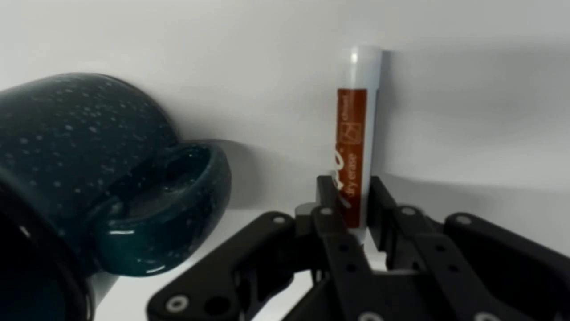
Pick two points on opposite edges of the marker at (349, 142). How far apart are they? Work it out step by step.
Actual span ≈ 1.7 cm
Edges: (335, 141), (372, 145)
Span in the image = √((372 - 335)² + (145 - 141)²) = 37 px
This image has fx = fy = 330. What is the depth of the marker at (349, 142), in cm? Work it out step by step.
Distance = focal length × actual span / span in the image = 330 × 1.7 / 37 = 15.2 cm
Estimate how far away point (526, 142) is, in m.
0.162
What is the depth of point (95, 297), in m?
0.121
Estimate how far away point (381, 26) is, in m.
0.145
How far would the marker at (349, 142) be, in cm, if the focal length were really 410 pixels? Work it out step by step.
Distance = focal length × actual span / span in the image = 410 × 1.7 / 37 = 18.8 cm
